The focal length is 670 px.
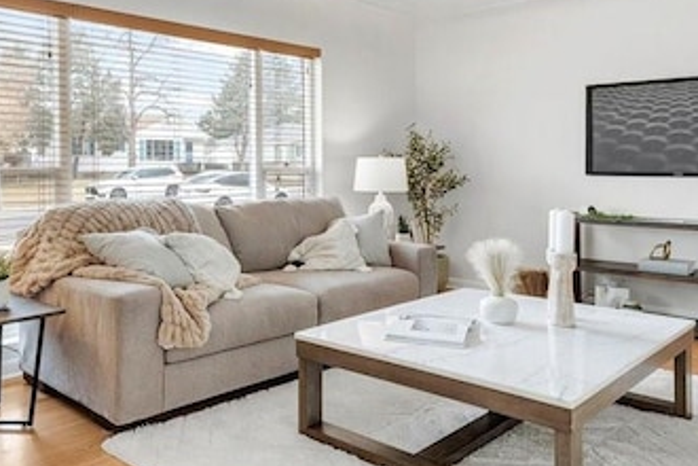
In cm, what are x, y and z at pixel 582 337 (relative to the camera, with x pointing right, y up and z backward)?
(87, -39, -281)

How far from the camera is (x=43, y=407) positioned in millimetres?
2942

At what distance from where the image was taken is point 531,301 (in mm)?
3394

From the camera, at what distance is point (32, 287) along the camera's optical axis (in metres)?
2.96

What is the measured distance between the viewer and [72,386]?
113 inches

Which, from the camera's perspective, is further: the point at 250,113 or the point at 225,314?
the point at 250,113

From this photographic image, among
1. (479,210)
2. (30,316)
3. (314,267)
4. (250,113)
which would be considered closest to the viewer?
(30,316)

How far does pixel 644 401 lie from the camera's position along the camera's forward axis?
128 inches

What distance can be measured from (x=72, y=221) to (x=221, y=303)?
2.85 feet

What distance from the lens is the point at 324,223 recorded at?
4532mm

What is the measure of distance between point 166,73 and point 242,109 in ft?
2.42

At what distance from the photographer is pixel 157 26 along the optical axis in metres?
3.97

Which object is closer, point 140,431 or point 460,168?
point 140,431

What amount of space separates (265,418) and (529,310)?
127 cm

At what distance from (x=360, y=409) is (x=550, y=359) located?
922 millimetres

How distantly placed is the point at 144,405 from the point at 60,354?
0.54 m

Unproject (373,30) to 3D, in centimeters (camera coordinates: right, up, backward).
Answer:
(19, 173, -574)

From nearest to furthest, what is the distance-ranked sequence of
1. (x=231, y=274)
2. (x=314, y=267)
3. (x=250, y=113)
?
(x=231, y=274), (x=314, y=267), (x=250, y=113)

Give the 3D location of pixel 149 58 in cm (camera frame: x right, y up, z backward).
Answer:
(-126, 110, -401)

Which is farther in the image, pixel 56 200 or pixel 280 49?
pixel 280 49

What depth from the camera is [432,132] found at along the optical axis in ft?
20.3

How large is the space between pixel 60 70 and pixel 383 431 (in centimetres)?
252

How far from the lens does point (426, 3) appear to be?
5.51 metres
